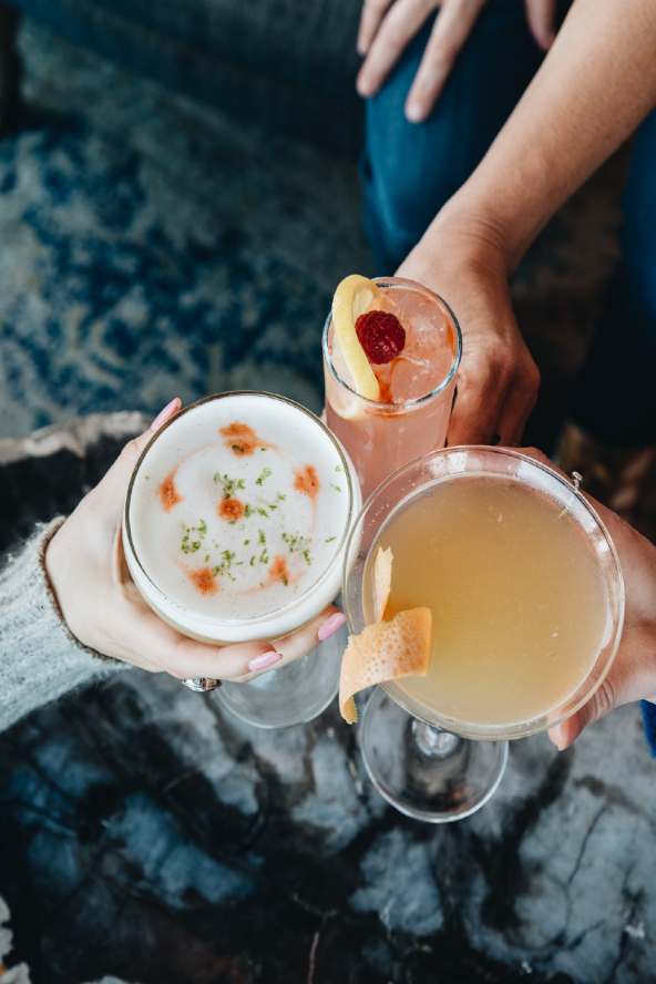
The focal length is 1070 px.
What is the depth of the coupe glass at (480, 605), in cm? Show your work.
Opposite edges: (461, 446), (461, 818)
True span: about 15.7 cm
Apparent span = 818 - 446 = 372 px
Distance = focal length * true span / apparent span = 1070 * 15.7 / 372 = 45.2 cm
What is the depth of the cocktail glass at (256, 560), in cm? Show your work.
Opposite edges: (254, 390), (254, 725)
True span: about 14.3 cm
Apparent span = 725 - 390 = 335 px
Distance = focal length * true span / apparent span = 1070 * 14.3 / 335 = 45.7 cm
